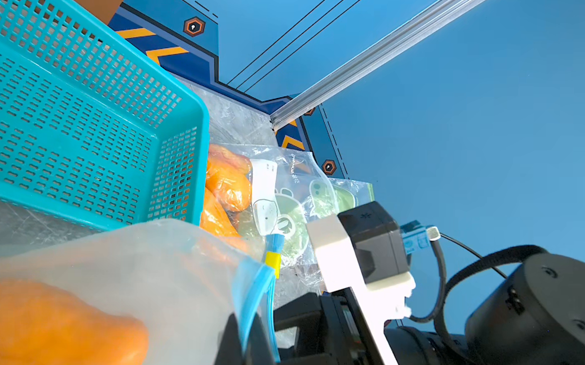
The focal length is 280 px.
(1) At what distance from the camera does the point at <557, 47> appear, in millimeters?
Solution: around 652 millimeters
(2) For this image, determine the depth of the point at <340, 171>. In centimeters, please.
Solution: around 87.0 centimeters
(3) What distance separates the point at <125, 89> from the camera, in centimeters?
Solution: around 40.8 centimeters
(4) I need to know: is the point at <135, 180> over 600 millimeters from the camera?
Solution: no
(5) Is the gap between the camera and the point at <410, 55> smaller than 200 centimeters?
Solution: yes
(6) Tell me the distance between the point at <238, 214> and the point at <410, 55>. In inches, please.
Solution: around 24.1 inches
